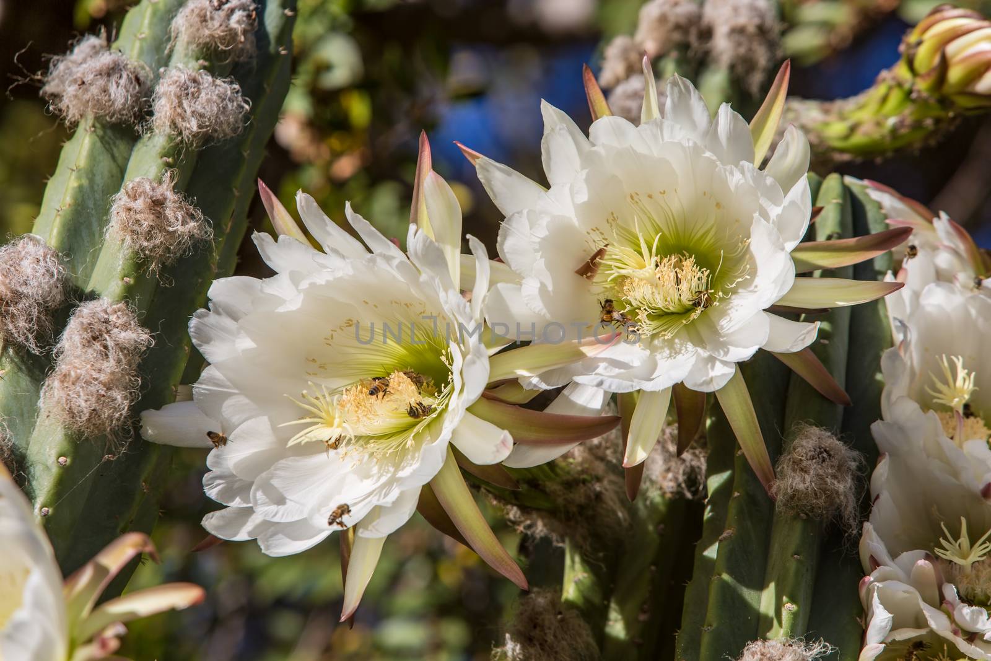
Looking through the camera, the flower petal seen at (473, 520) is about 0.498 m away.
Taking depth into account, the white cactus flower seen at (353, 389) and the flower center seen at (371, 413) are 0.022 m apart.
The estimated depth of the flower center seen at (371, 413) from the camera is 0.537 m.
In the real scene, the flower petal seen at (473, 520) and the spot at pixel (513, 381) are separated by 0.069 m, point to point.
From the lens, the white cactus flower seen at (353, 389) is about 0.553 m away.
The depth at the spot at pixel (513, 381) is 0.525 m.
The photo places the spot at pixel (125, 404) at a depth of 0.533 m.
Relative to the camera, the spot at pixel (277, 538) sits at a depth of 0.505 m.
